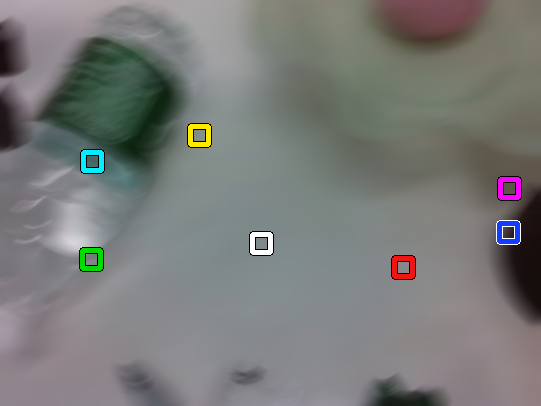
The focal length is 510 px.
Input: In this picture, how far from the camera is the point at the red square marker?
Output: Roughly 249 mm.
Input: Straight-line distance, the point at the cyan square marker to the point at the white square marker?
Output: Around 90 mm.
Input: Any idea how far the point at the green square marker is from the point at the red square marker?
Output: My estimate is 155 mm.
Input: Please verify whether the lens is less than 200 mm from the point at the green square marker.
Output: No.
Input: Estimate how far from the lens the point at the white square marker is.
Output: Somewhere near 260 mm.
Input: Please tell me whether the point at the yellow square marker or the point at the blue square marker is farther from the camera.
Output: The point at the yellow square marker is more distant.
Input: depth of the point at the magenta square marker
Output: Depth: 265 mm.
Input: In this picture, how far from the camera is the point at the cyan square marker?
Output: 235 mm, roughly.
